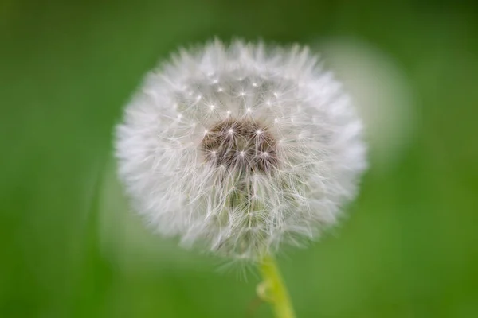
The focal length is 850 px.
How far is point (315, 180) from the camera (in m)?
0.159
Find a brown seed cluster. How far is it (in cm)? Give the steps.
Location: (240, 146)
Edges: (203, 137), (276, 155)
Size in the image = √((276 − 203)² + (155 − 137)²) = 75 px
Real size ≈ 1.4 cm
Distance from the camera = focal length × real size / size in the image = 850 × 1.4 / 75 = 15.9 cm
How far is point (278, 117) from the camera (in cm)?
16.0
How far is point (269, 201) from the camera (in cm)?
15.4
